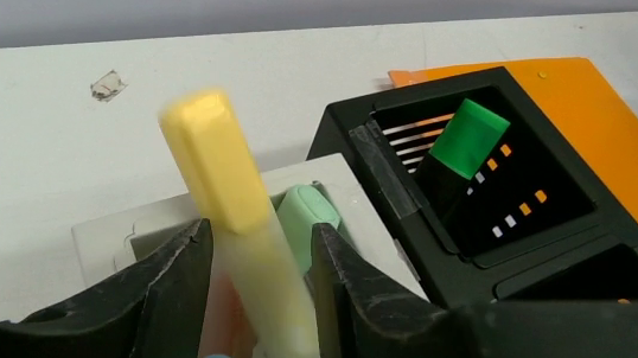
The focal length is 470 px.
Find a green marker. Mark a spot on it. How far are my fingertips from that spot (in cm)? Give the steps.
Where the fingertips would meet: pixel (260, 232), depth ≈ 14.9 cm
Green marker: pixel (473, 130), depth ≈ 22.0 cm
Forward = object depth - fingertip depth = 22.0 - 14.9 = 7.1 cm
Right of the fingertips ≈ 9.9 cm
Down from the fingertips ≈ -4.0 cm
Total distance = √(forward² + right² + down²) = √(7.1² + 9.9² + (-4.0)²) = 12.8 cm
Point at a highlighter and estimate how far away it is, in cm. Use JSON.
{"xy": [203, 133], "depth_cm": 14.0}
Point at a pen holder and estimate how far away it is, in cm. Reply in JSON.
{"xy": [535, 219], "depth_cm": 22.9}
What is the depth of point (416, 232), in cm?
17.8
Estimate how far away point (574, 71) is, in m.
0.459
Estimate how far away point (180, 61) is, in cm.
38.6
